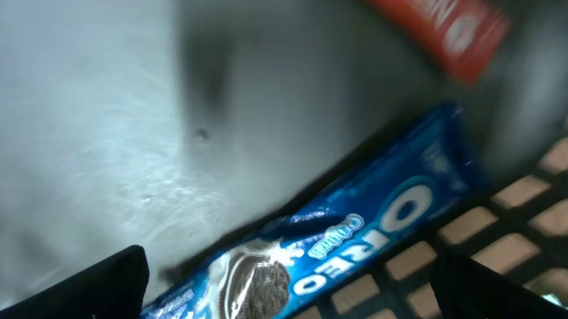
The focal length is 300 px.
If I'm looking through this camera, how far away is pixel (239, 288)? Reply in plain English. About 15.1 cm.
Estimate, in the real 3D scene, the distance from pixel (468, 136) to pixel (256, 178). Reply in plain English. They're about 11.9 cm apart.
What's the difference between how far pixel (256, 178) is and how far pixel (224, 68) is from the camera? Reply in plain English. Roughly 2.1 cm farther from the camera.
